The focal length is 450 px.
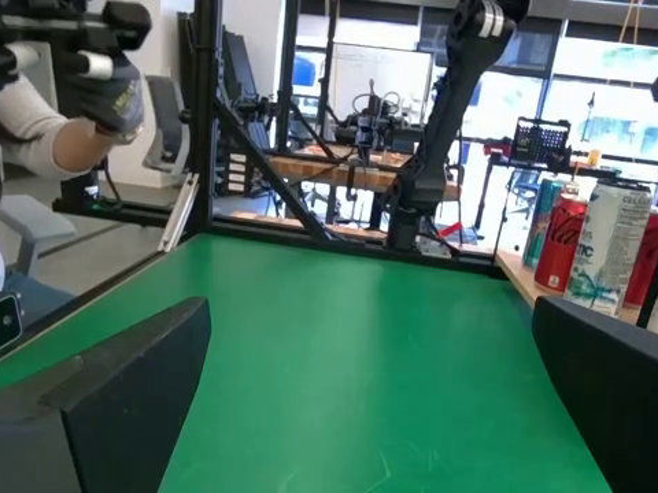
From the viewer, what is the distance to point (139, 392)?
74 mm

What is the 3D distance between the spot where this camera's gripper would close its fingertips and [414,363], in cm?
40.1

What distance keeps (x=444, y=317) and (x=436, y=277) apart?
0.536 feet

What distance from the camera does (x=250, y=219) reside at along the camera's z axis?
0.91m

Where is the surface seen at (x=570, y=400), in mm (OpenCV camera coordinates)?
(51, 33, 92)

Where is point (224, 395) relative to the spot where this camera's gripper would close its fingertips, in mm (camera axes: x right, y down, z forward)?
(-107, 115, 293)

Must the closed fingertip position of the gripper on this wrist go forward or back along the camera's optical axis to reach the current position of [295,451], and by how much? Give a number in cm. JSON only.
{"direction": "forward", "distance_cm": 23.3}

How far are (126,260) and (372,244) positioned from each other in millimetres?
439

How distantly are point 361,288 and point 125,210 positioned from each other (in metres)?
0.56

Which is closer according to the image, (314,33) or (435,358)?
(435,358)

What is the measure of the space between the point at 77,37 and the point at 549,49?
410.5 centimetres

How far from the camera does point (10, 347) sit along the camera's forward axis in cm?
45.6

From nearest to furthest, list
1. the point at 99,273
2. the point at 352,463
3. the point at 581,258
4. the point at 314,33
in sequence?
1. the point at 352,463
2. the point at 581,258
3. the point at 99,273
4. the point at 314,33

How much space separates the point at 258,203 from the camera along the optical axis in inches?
37.81

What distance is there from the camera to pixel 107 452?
0.217ft

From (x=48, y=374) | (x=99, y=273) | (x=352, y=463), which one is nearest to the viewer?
(x=48, y=374)

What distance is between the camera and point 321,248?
2.778ft

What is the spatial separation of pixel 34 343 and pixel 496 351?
0.51m

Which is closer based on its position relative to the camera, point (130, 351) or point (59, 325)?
point (130, 351)

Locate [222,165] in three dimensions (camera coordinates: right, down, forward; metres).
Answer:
(-0.210, -0.161, 0.888)

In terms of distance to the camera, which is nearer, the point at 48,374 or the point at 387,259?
the point at 48,374

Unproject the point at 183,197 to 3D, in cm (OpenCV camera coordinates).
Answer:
(-25.5, -8.5, 78.8)

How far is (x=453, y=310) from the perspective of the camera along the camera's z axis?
0.64m

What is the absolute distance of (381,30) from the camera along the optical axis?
3.66 metres

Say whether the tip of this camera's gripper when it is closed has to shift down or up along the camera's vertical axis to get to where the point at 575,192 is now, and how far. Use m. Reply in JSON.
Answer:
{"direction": "up", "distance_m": 0.091}

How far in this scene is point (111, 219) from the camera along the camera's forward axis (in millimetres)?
949

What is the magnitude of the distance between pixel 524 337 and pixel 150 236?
0.72 meters
